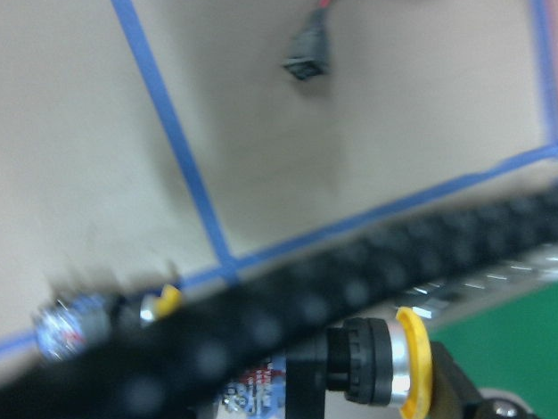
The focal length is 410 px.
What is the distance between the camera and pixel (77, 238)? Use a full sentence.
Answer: The image puts pixel (77, 238) at a depth of 25.2 centimetres.
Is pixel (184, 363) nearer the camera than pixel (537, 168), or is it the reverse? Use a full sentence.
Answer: In this photo, of pixel (184, 363) and pixel (537, 168), the one closer to the camera is pixel (184, 363).
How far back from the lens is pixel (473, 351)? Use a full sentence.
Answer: The camera sees pixel (473, 351) at a depth of 22.9 centimetres.
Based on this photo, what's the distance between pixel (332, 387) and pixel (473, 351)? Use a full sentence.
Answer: Pixel (332, 387) and pixel (473, 351) are 13.9 centimetres apart.
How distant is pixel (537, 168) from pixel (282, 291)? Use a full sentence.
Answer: As the crow flies, pixel (282, 291) to pixel (537, 168) is 20.4 centimetres.
